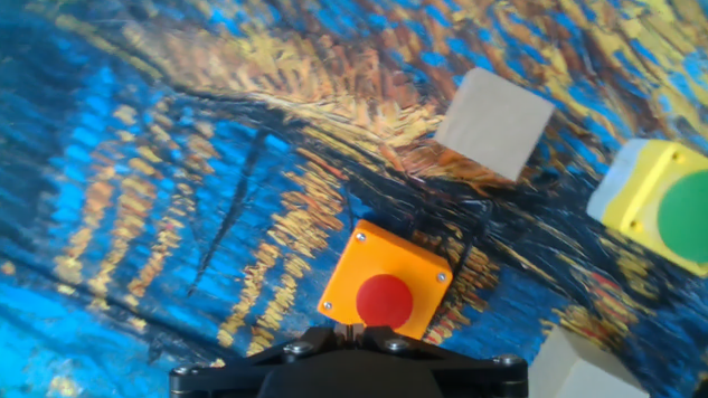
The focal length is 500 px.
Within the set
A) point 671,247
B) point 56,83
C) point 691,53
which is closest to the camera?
point 671,247

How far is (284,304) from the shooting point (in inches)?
17.37

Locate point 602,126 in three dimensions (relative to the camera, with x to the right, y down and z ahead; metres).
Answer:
(0.196, -0.057, 0.398)

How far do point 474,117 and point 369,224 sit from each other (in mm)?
111

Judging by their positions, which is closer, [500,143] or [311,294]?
[500,143]

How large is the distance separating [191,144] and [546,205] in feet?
0.976

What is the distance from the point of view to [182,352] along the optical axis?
45.5cm

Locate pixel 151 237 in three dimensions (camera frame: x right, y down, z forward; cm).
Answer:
(-17.6, 3.3, 44.2)

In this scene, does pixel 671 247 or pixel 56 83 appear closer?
pixel 671 247

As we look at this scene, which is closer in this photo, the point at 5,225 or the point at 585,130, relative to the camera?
the point at 585,130

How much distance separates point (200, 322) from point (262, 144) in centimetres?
16.7

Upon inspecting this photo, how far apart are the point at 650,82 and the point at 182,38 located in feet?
1.218

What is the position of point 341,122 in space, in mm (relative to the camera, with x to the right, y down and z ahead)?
(-10, -63, 413)

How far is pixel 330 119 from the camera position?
41.3 centimetres

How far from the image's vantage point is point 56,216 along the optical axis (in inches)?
17.51

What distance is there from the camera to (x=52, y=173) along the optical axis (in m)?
0.439

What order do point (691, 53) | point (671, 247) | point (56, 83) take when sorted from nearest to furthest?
point (671, 247)
point (691, 53)
point (56, 83)

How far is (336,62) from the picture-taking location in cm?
40.6

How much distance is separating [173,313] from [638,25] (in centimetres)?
44.8

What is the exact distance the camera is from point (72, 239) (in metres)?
0.447

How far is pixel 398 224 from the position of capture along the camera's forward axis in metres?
0.424

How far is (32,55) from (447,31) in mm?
343

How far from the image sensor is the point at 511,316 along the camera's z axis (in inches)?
16.84
